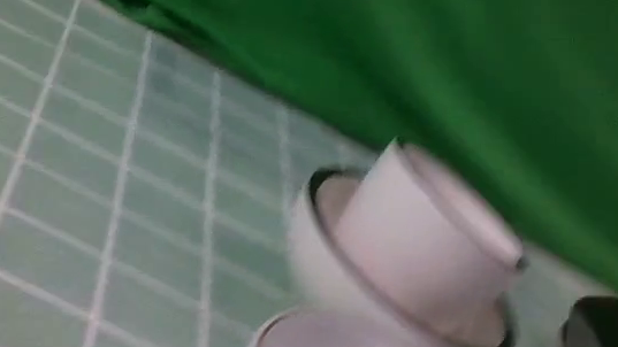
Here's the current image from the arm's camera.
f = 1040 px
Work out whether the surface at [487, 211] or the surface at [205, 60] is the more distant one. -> The surface at [205, 60].
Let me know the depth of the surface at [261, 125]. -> 61.8 cm.
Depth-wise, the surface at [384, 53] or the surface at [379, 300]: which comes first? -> The surface at [379, 300].
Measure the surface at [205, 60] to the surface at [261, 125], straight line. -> 6.2 cm.
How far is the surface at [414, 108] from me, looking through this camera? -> 68.9 cm.
